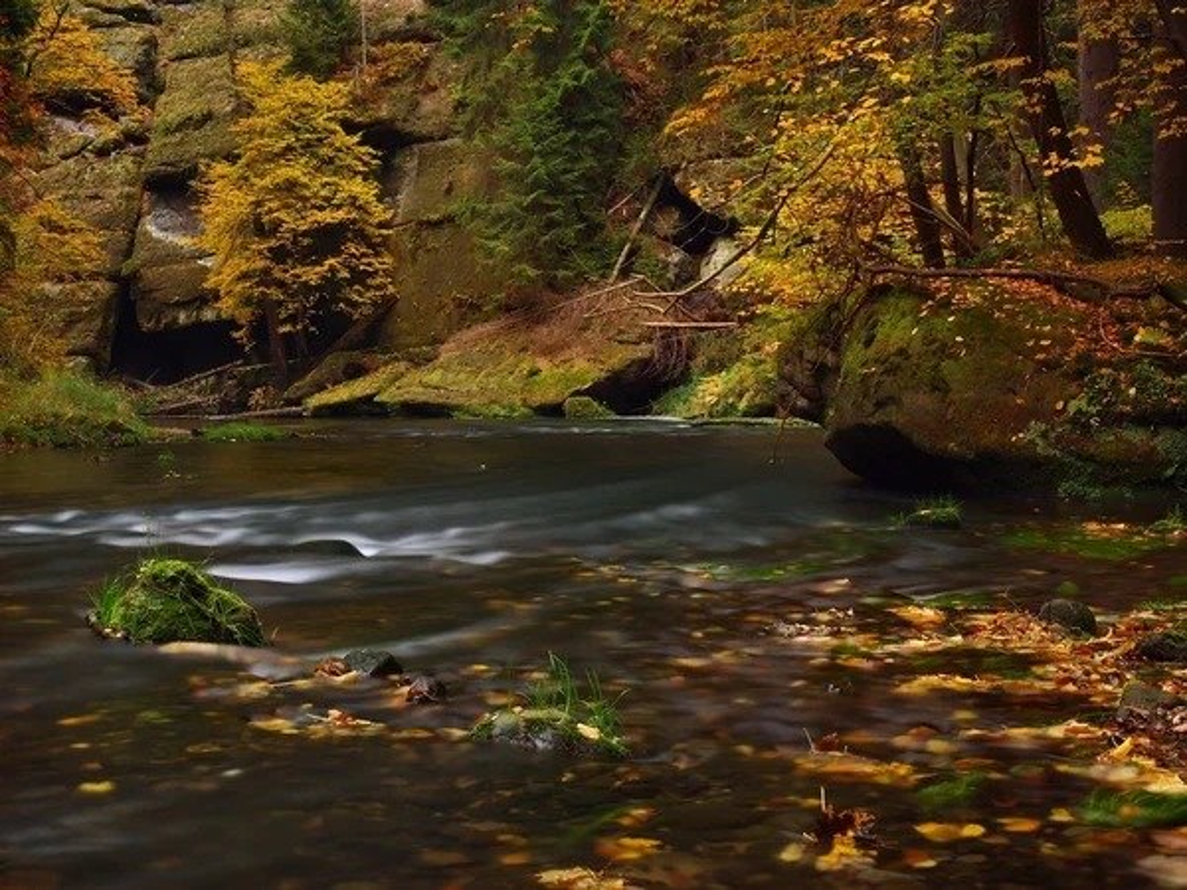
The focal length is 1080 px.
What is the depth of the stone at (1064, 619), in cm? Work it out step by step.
Edge pixels: (1040, 609), (1097, 625)
Real size ~ 30.2 cm
Size in pixels = sqrt((1097 - 1040)**2 + (625 - 609)**2) = 59 px
Depth = focal length * real size / size in pixels = 1080 * 30.2 / 59 = 552.8 cm
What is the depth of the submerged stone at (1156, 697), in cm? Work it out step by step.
Edge pixels: (1118, 700), (1186, 700)
Real size ~ 25.0 cm
Size in pixels = 1186 - 1118 = 68 px
Depth = focal length * real size / size in pixels = 1080 * 25.0 / 68 = 397.1 cm
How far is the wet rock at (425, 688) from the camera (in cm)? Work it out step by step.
Edge pixels: (404, 693), (446, 688)
Real size ~ 17.6 cm
Size in pixels = sqrt((446 - 404)**2 + (693 - 688)**2) = 42 px
Depth = focal length * real size / size in pixels = 1080 * 17.6 / 42 = 452.6 cm
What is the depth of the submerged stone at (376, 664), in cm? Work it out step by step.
Edge pixels: (342, 659), (402, 666)
Real size ~ 27.4 cm
Size in pixels = sqrt((402 - 342)**2 + (666 - 659)**2) = 60 px
Depth = focal length * real size / size in pixels = 1080 * 27.4 / 60 = 493.2 cm
